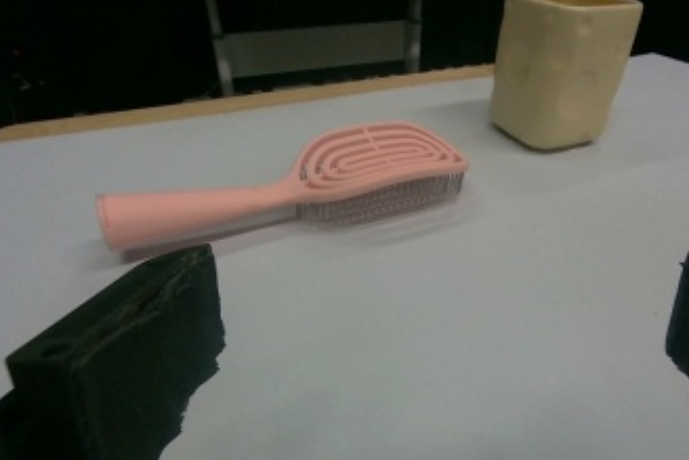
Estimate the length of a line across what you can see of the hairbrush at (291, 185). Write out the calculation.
True size ≈ 21.8 cm
Edge pixels: (99, 217), (462, 157)
Apparent size = √((462 - 99)² + (217 - 157)²) = 368 px
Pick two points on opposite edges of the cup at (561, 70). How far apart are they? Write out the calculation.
True size ≈ 9.8 cm
Edge pixels: (497, 61), (620, 79)
Apparent size = √((620 - 497)² + (79 - 61)²) = 124 px
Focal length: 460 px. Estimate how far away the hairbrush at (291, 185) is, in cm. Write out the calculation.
Distance = focal length × true size / apparent size = 460 × 21.8 / 368 = 27.2 cm
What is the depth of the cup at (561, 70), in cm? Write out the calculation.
Distance = focal length × true size / apparent size = 460 × 9.8 / 124 = 36.4 cm
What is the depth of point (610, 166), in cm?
36.8
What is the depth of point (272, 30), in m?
1.660
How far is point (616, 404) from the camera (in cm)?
19.3
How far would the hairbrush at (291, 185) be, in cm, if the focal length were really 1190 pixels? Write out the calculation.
Distance = focal length × true size / apparent size = 1190 × 21.8 / 368 = 70.5 cm
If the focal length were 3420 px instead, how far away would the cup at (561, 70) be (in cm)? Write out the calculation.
Distance = focal length × true size / apparent size = 3420 × 9.8 / 124 = 270.3 cm
